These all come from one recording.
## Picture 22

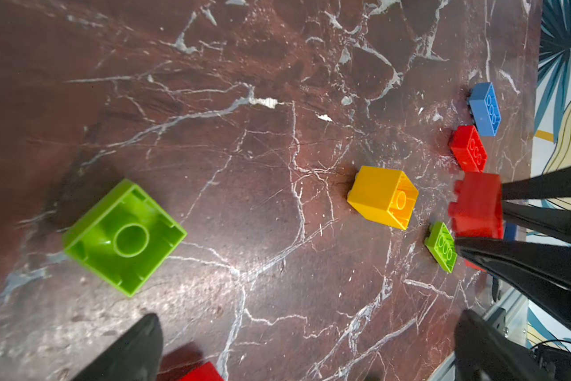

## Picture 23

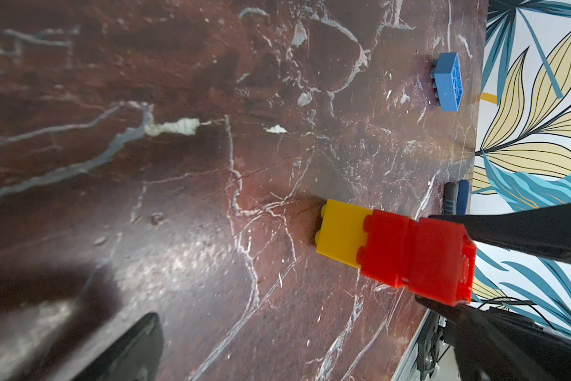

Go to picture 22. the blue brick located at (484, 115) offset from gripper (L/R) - 0.232 m right
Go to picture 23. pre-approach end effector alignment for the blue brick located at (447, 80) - 0.160 m right and 0.004 m up
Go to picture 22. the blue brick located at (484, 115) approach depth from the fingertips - 0.310 m
